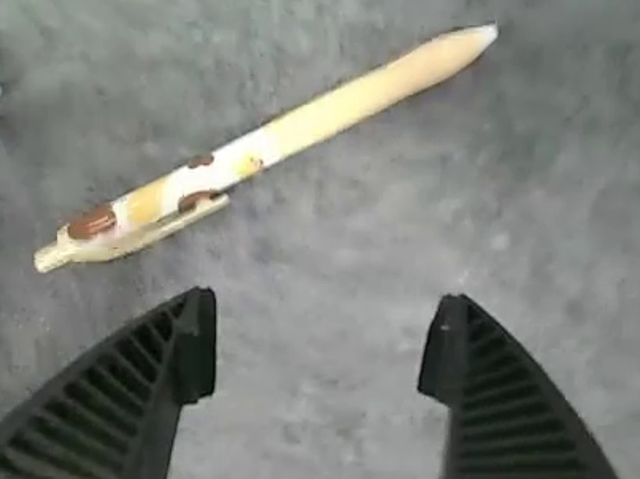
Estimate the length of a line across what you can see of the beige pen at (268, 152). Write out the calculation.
Actual size: about 14.6 cm
Edge pixels: (38, 269), (496, 38)
Size in the image = sqrt((496 - 38)^2 + (269 - 38)^2) = 513 px
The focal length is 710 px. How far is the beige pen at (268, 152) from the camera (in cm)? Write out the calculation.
Distance from the camera = focal length * actual size / size in the image = 710 * 14.6 / 513 = 20.2 cm
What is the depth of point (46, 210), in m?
0.210
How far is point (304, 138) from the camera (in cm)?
19.9
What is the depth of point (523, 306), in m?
0.200
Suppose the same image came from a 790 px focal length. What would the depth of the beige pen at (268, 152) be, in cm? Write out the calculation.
Distance from the camera = focal length * actual size / size in the image = 790 * 14.6 / 513 = 22.5 cm
